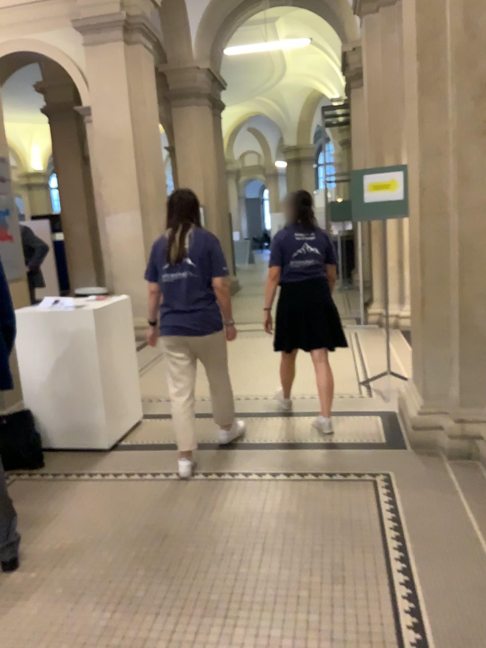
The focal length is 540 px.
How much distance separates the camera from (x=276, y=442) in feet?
11.9

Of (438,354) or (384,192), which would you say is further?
(384,192)

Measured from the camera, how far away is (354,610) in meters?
2.02

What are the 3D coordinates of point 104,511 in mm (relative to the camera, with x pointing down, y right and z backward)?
(1029, -731, -2881)

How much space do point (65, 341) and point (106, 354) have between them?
287 mm

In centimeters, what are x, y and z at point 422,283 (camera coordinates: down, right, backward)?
(-21, 112, -336)

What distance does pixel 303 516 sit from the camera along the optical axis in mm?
2689

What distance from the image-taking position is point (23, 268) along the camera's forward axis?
13.8 feet

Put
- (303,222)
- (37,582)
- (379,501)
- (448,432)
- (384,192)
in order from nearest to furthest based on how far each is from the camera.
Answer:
(37,582) → (379,501) → (448,432) → (303,222) → (384,192)

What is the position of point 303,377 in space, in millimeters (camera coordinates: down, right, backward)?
(544, 558, -4910)

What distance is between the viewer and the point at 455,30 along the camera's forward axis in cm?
296

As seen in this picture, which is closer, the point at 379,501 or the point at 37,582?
the point at 37,582

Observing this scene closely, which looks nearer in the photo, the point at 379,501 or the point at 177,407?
the point at 379,501

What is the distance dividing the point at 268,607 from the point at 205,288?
1747 millimetres

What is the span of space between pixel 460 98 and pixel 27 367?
3.14 m

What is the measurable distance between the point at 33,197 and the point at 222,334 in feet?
6.88

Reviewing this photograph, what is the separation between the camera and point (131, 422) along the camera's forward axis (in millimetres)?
3984

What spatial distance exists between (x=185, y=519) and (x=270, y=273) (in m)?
1.75

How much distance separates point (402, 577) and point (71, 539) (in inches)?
60.5

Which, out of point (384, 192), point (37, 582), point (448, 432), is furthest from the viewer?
point (384, 192)

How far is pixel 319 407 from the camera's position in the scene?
4.13m

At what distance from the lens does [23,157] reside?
4180mm

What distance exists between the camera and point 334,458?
3312 mm
